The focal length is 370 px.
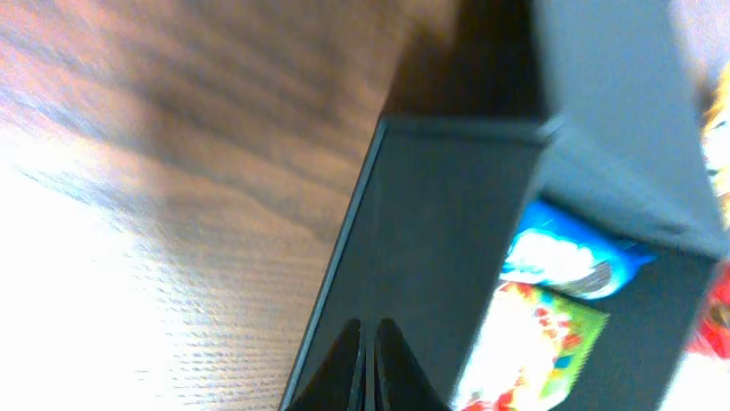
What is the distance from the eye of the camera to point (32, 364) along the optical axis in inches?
4.65

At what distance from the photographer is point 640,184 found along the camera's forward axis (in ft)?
0.44

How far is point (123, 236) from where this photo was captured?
12.3 cm

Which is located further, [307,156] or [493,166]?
[307,156]

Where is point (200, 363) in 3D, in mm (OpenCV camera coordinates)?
(-67, 63, 147)

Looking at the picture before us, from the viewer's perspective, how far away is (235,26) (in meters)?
0.13

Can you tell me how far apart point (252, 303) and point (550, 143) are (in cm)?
12.4

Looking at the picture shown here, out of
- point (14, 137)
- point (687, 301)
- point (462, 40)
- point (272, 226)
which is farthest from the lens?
point (687, 301)

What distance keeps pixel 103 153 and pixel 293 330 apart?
10.2 cm

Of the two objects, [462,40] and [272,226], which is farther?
[462,40]

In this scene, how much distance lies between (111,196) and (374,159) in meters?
0.10

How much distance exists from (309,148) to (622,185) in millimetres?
118

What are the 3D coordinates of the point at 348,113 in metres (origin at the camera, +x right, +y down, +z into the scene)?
(-0.008, -0.039, 0.155)

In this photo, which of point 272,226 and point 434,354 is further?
point 272,226

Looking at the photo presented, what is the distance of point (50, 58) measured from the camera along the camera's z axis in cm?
10.3

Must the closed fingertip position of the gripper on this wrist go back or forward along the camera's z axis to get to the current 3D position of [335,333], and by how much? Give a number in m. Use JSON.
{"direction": "forward", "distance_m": 0.059}

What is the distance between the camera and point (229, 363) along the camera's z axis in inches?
6.06

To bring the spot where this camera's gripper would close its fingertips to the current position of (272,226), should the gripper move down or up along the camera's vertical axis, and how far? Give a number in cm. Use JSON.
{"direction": "up", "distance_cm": 2.6}

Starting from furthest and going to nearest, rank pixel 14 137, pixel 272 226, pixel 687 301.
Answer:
pixel 687 301 → pixel 272 226 → pixel 14 137

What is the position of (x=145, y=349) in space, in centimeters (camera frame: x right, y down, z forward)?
(-8.2, 5.3, 13.5)

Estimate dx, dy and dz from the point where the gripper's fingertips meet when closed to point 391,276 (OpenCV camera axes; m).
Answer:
(0.010, -0.009, 0.037)

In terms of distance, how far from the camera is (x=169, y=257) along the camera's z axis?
0.433 feet

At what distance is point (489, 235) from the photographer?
10.4cm

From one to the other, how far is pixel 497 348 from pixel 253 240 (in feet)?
0.47

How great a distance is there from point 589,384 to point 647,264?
8.5 centimetres

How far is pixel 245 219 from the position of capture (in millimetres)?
143

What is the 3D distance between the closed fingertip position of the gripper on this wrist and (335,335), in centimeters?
6.3
